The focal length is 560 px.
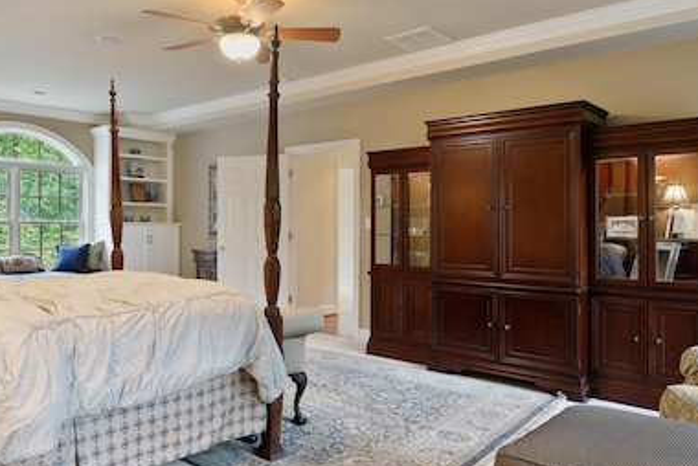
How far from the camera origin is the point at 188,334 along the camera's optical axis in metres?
2.42

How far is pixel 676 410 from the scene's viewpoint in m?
2.40

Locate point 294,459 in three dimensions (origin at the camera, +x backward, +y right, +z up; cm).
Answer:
(-283, -28, -115)

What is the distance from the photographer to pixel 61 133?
6918 millimetres

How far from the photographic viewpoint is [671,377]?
12.8 feet

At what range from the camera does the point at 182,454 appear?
2.52 m

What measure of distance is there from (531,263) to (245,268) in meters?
3.66

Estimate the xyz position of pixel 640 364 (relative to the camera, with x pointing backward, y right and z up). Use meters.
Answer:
(-4.03, 1.93, -0.88)

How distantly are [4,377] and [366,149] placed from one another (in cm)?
452

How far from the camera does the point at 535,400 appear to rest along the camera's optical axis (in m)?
4.01

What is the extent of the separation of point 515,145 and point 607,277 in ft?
3.72

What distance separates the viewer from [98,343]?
6.92 feet

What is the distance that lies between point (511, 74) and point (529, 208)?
1.34 m

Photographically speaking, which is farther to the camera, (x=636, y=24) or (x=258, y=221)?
(x=258, y=221)

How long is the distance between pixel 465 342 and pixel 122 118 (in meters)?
5.30

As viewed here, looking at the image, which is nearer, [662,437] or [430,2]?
[662,437]

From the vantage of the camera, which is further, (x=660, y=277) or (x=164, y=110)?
(x=164, y=110)

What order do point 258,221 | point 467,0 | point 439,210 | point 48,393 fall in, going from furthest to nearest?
point 258,221 > point 439,210 > point 467,0 > point 48,393

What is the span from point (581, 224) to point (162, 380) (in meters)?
3.10

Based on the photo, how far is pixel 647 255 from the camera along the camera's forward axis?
4021mm

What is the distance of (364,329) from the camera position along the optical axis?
5940 millimetres

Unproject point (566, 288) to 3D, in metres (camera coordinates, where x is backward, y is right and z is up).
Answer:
(-4.17, 1.51, -0.40)

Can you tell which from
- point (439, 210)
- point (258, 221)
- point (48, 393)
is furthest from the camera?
point (258, 221)
